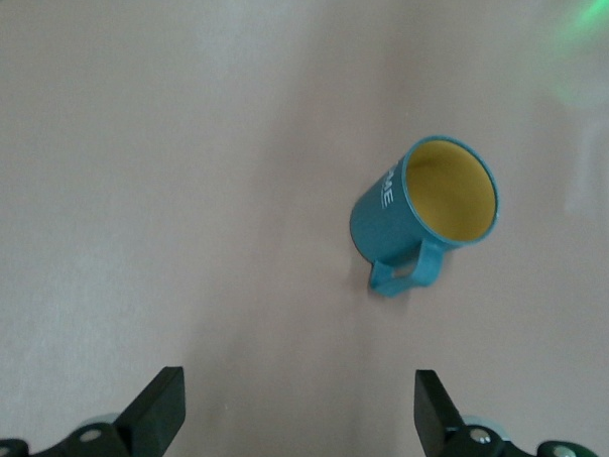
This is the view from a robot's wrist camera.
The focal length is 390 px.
How far should I advance the hand so its fingertips are level with the cup at (434, 204)? No need to be exact.
Answer: Around 16 centimetres
which way to nudge the arm for the cup at (434, 204), left or right
Answer: Right
